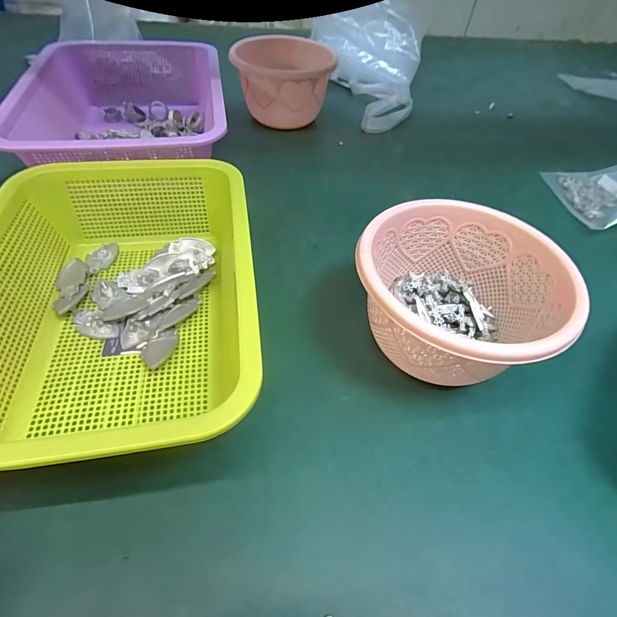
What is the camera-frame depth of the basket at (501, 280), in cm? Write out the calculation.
Edges: (364, 289), (588, 291)
Physical size parallel to the image plane ≈ 17.1 cm
Size in the image = √((588 - 364)² + (291 - 289)²) = 224 px
Focal length ≈ 370 px
Distance from the camera = focal length × physical size / size in the image = 370 × 17.1 / 224 = 28.2 cm
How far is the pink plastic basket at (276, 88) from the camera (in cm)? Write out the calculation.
Edges: (228, 59), (336, 59)
Physical size parallel to the image plane ≈ 16.2 cm
Size in the image = 336 - 228 = 108 px
Distance from the camera = focal length × physical size / size in the image = 370 × 16.2 / 108 = 55.5 cm
